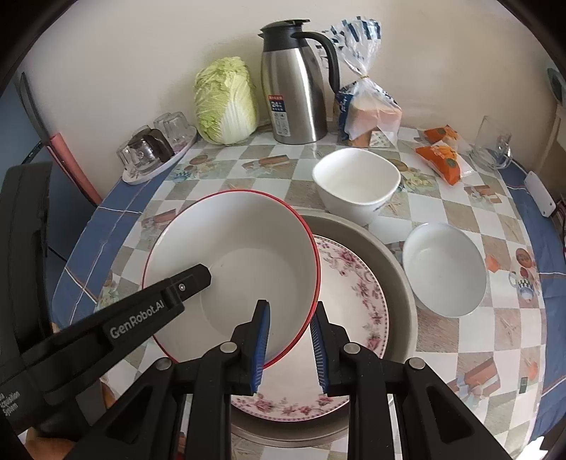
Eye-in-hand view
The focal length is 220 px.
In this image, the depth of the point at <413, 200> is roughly 300 mm.
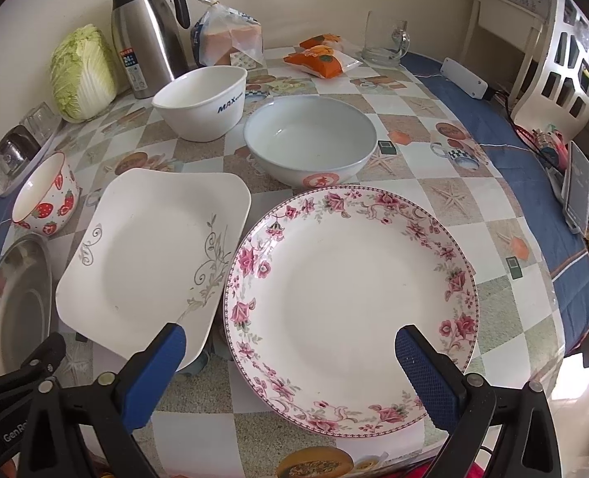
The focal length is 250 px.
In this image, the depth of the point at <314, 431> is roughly 109 mm.
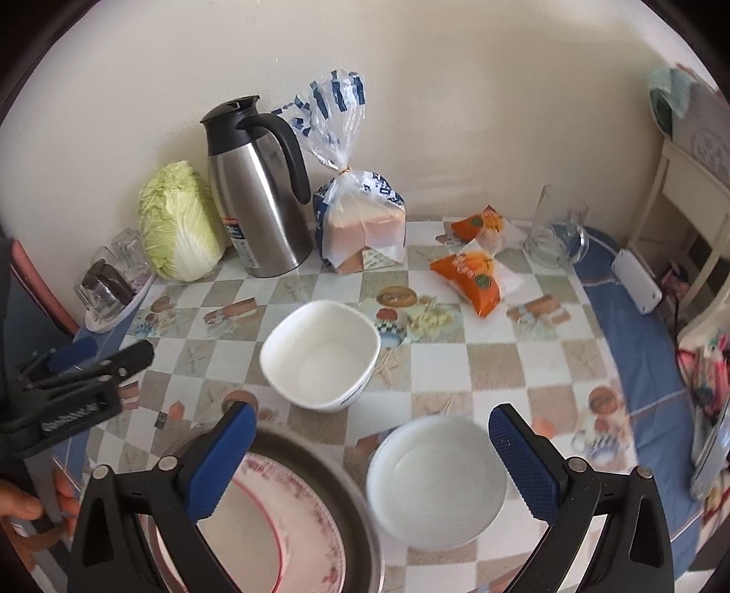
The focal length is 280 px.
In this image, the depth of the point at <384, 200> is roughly 336 mm.
